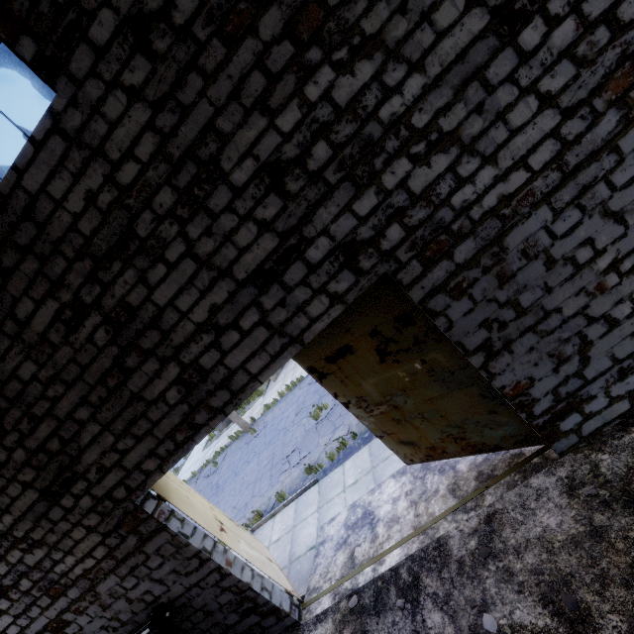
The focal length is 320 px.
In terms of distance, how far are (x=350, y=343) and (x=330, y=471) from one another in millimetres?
6027

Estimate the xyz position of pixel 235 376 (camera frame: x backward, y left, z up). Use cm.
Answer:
(-453, 117, -86)

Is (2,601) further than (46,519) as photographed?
Yes

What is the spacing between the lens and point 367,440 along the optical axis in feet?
30.9

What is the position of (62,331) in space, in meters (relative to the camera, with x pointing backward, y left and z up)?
(-4.43, 3.55, -0.20)

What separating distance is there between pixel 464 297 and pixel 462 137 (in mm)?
1862

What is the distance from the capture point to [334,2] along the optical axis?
3256 millimetres

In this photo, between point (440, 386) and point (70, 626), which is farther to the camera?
point (70, 626)

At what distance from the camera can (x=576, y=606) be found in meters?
3.46

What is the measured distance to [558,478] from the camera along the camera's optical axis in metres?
4.55

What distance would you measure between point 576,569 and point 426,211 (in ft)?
14.9

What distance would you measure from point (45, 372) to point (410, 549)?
6460 mm

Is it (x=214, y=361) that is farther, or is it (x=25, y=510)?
(x=25, y=510)

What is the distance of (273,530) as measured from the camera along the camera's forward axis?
377 inches

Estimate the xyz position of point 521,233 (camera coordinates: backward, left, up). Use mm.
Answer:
(-3824, -2468, 1010)

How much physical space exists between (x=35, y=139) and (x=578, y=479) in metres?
8.19

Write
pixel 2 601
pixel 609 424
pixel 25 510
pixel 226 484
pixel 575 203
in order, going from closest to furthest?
1. pixel 575 203
2. pixel 609 424
3. pixel 25 510
4. pixel 2 601
5. pixel 226 484

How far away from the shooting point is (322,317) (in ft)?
13.9

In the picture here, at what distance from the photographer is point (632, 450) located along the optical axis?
4141mm

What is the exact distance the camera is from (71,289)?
4.25m

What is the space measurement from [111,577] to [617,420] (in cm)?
876

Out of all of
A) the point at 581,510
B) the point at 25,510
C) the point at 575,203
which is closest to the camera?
the point at 575,203

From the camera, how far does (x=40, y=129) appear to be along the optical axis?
3.71 metres
